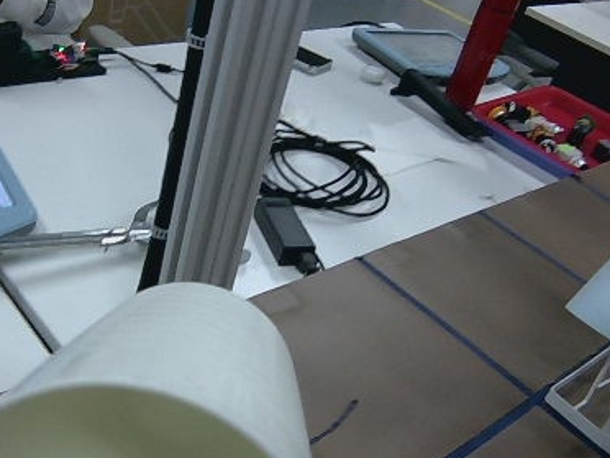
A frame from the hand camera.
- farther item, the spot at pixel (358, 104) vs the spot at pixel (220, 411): the spot at pixel (358, 104)
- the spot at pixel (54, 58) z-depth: 125.3 cm
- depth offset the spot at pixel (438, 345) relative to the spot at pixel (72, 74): -55.1 cm
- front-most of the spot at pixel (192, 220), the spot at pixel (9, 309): the spot at pixel (192, 220)
